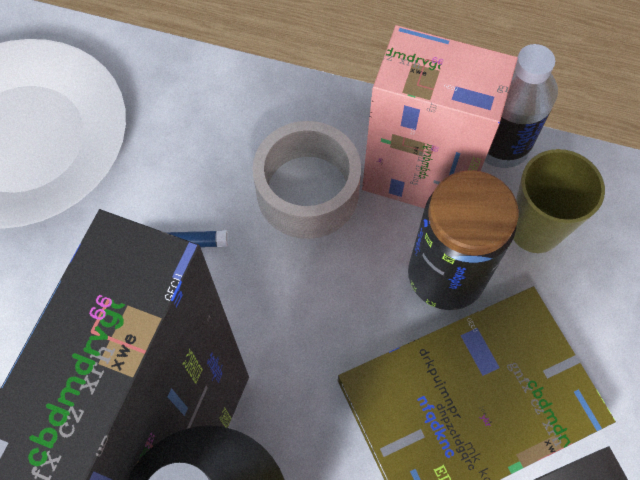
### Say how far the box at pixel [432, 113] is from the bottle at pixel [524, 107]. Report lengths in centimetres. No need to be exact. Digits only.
11

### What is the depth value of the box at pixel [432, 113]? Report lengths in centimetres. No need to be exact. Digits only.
57

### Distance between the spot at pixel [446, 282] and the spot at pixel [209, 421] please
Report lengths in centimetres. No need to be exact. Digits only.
21

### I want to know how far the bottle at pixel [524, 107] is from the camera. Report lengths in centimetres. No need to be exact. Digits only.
64

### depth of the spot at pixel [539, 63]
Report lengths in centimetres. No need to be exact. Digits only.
62

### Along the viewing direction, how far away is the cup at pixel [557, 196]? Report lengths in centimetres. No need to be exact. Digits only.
69

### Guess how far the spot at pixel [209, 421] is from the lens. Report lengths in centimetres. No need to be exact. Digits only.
56

